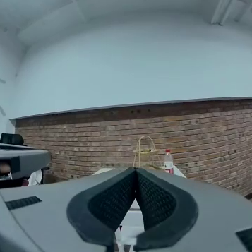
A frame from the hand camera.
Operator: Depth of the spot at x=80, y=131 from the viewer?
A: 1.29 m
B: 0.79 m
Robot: A
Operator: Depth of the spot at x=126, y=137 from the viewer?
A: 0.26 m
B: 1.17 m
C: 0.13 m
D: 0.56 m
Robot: B
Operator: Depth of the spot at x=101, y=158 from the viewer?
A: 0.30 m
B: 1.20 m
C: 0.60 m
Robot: B
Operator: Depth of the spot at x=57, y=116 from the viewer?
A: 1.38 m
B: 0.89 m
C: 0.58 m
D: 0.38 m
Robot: A
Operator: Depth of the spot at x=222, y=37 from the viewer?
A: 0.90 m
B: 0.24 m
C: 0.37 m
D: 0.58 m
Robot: A
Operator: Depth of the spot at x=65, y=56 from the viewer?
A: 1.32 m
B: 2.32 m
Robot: A
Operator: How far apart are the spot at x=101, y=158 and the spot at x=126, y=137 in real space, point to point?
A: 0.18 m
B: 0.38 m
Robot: B
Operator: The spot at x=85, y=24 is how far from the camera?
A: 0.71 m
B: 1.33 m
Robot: B
